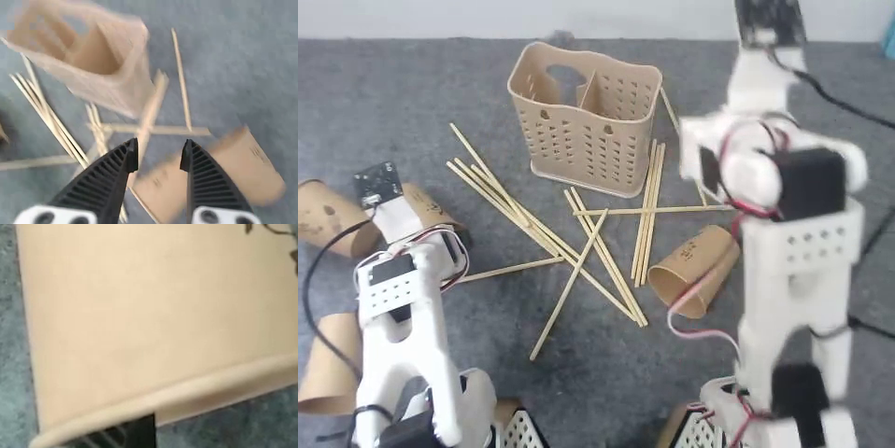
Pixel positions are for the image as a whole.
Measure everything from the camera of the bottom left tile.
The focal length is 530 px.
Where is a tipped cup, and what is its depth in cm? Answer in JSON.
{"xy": [150, 249], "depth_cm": 9.7}
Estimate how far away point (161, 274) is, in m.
0.10
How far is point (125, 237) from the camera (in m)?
0.10
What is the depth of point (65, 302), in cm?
10.2
